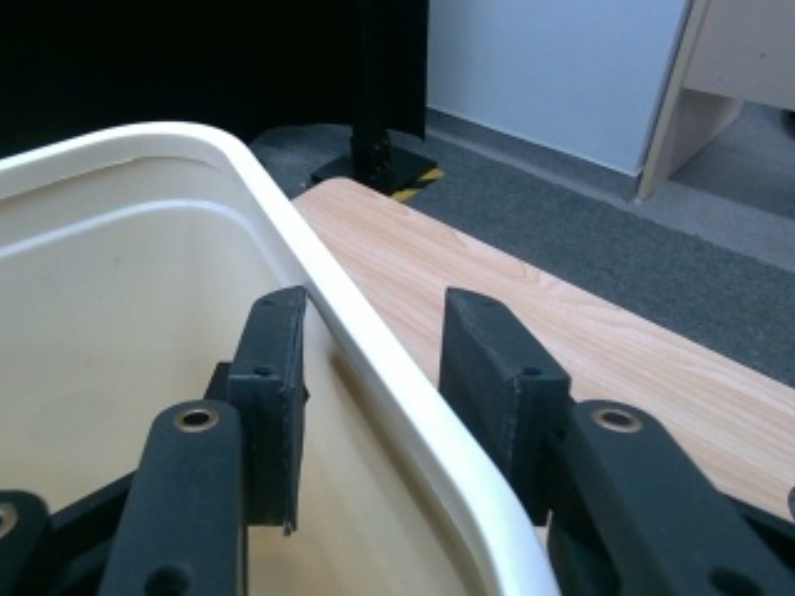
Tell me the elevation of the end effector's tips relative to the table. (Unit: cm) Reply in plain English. The tips are 26.9 cm up.
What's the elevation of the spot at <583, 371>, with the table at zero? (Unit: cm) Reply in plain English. It's 0.0 cm up.
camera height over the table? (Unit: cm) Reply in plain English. The camera is at 35.1 cm.
